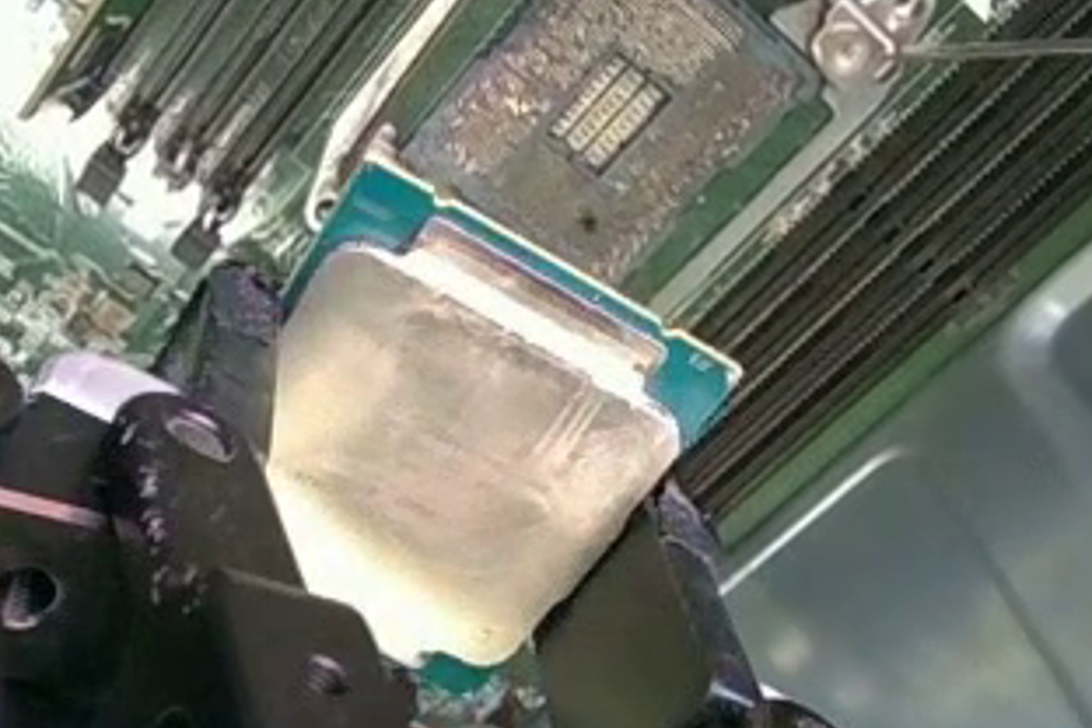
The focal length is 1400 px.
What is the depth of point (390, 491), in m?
0.15
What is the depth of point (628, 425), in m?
0.14
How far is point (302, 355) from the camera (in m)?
0.14
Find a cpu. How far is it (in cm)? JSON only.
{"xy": [463, 421], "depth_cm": 14.1}
